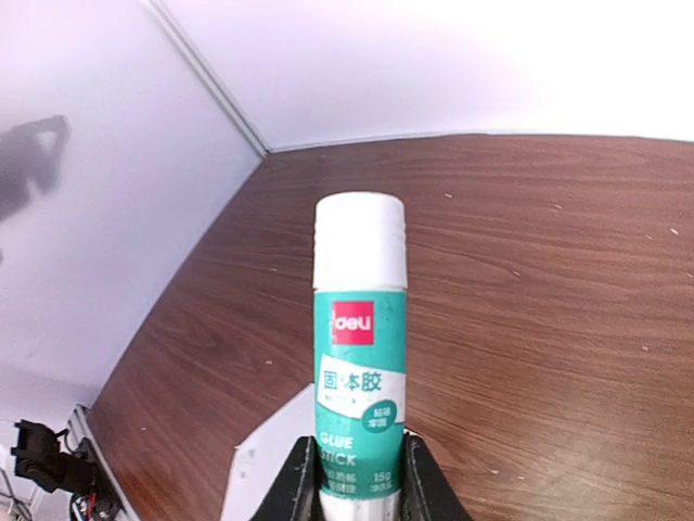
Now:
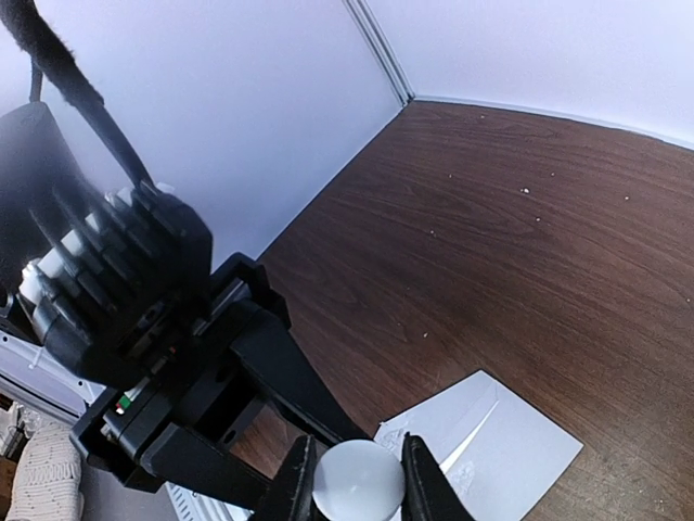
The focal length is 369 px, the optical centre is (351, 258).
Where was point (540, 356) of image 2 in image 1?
hidden
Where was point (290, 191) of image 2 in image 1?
[164, 258]
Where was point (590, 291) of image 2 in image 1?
[412, 289]
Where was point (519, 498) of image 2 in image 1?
hidden
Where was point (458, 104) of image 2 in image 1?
[304, 150]
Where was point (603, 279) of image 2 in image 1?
[425, 275]
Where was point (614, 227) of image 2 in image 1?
[435, 225]
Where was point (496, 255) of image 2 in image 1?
hidden
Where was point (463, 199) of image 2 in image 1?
[300, 234]
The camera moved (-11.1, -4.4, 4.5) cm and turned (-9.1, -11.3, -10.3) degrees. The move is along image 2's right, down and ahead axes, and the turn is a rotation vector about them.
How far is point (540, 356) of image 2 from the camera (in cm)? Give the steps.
Match in image 1: hidden, so can't triangulate
Estimated depth ≈ 32.2 cm
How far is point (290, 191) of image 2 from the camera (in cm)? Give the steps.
Match in image 1: (164, 258)
Lens distortion: too large to triangulate
Estimated depth ≈ 71.0 cm
